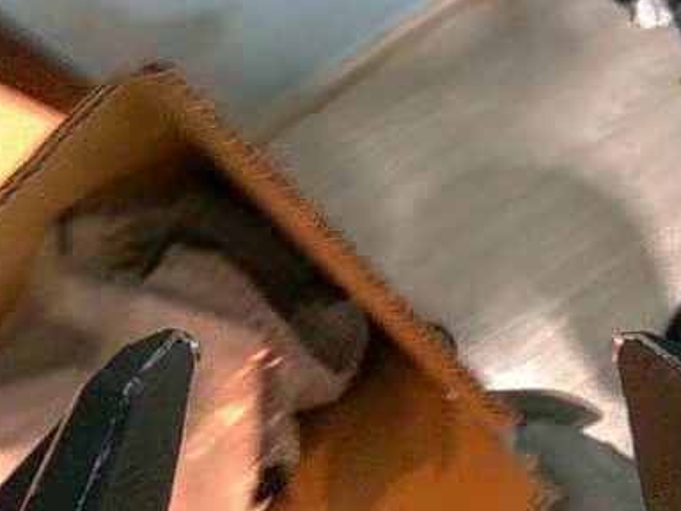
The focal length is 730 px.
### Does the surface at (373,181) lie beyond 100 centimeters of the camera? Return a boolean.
False

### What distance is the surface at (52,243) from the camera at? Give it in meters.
It's about 0.341 meters away.

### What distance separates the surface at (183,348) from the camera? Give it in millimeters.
Maybe 104 millimeters.

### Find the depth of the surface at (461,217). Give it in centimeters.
66.2 centimeters from the camera.

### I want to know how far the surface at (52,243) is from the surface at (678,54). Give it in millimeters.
I get 586 millimeters.

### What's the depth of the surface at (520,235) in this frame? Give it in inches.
Depth: 26.0 inches.

